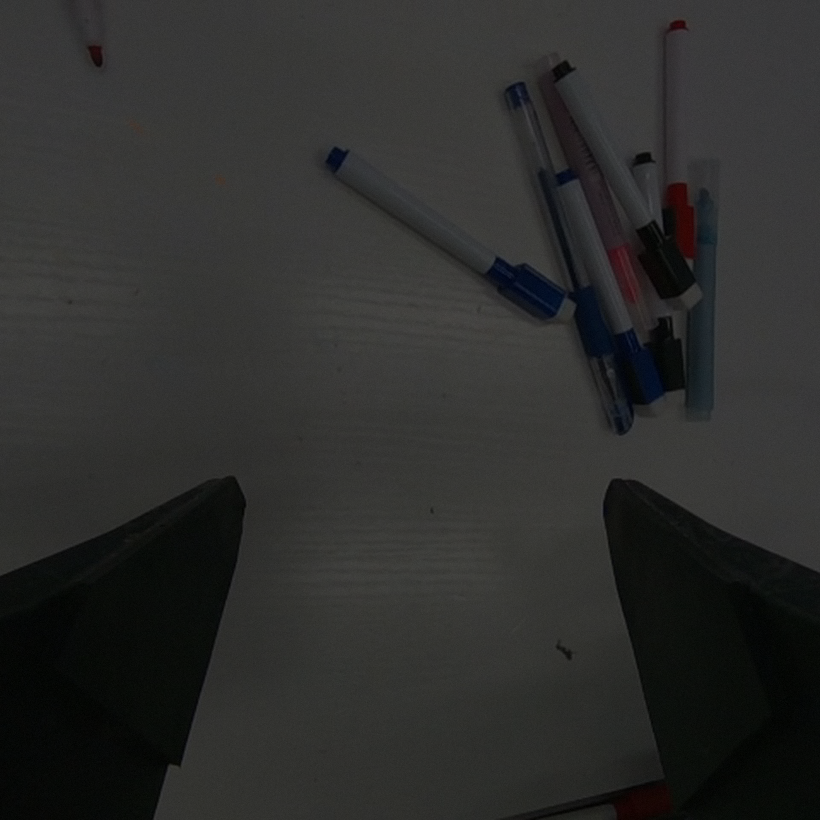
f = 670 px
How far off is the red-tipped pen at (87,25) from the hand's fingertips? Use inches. 7.0 inches
